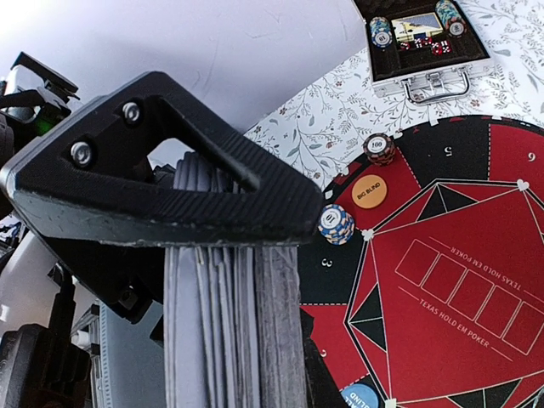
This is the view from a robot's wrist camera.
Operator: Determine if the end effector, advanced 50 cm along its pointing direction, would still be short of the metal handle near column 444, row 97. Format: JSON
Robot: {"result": false}
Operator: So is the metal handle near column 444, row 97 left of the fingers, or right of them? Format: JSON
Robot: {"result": "right"}
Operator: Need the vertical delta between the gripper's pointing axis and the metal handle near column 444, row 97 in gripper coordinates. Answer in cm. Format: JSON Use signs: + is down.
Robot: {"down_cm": -7.5}
